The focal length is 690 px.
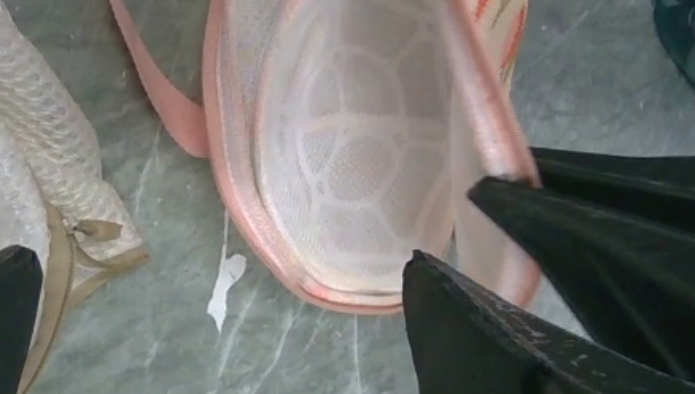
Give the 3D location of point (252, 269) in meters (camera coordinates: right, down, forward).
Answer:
(-0.042, 0.031, 0.296)

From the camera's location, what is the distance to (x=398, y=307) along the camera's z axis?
30.5 cm

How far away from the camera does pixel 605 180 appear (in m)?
0.20

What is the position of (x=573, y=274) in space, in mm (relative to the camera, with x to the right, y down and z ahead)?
(60, 21, 197)

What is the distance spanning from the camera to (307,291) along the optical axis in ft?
0.88

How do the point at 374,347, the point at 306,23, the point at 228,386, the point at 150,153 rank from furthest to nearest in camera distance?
the point at 374,347 > the point at 228,386 > the point at 306,23 > the point at 150,153

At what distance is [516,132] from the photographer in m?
0.21

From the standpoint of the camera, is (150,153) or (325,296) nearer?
(150,153)

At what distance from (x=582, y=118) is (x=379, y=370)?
0.21 metres

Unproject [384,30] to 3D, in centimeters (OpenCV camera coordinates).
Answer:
(1.5, -7.4, 30.9)

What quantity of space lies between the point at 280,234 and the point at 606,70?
299 mm

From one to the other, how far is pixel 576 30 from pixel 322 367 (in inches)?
10.10

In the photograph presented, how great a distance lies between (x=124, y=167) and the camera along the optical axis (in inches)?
9.70

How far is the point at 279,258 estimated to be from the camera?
0.26 metres

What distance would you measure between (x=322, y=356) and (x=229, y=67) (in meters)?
0.16

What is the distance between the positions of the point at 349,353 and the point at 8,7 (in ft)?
0.74

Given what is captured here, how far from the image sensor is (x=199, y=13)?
0.26 m

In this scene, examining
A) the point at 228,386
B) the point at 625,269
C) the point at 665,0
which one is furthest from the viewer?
the point at 665,0

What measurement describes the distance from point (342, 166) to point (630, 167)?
136 mm

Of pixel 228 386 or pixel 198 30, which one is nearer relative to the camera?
pixel 198 30

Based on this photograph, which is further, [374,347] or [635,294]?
[374,347]

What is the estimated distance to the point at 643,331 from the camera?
0.613 feet

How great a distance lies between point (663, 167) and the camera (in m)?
0.19
